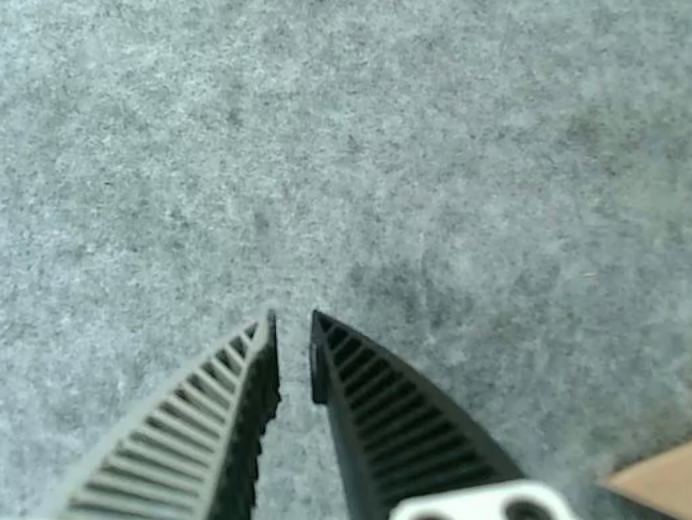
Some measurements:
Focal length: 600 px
What's the z-distance of the point at (23,420) from the camera (inches)? Leave out the unit.
6.2
Estimate depth: the point at (31,207). Report lengths in inches. Leave out the unit.
6.6
Camera-to-point at (327,103) range (inches)? Leave out the unit.
6.6
Find the depth of the point at (475,178). Report lengths in inches. Leave out the unit.
6.4
Is the gap between the camera and the point at (55,346) smaller than 3 inches? Write 1 for yes and 0 for no.
0
What's the distance to the point at (224,147) from the camera position (inches)? Leave out the unit.
6.6
